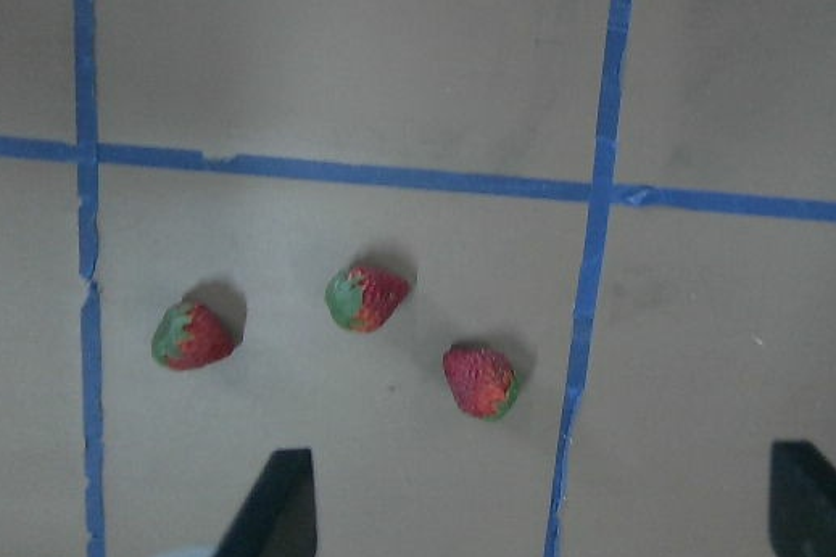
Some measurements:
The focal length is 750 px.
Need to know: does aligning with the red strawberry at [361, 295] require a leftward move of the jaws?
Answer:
Yep
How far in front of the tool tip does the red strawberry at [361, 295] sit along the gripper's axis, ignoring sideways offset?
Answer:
About 17.6 centimeters
